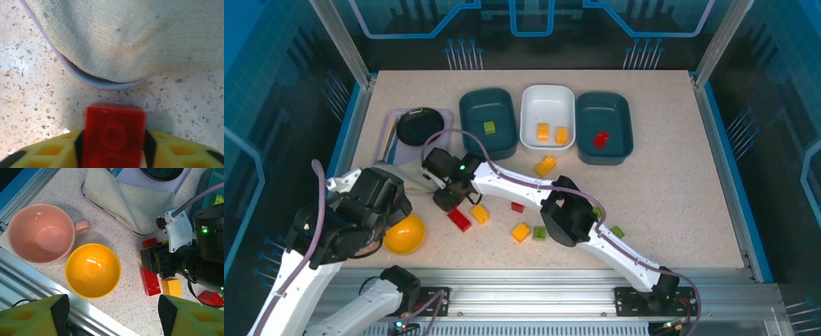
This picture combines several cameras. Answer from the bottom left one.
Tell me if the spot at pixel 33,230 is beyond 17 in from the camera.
No
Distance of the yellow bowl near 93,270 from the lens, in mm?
About 316 mm
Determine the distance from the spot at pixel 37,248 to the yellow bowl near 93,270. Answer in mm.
About 130 mm
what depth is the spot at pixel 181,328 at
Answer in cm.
About 6.5 cm
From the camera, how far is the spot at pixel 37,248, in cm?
About 29.8 cm
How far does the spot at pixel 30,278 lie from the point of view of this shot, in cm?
About 30.7 cm
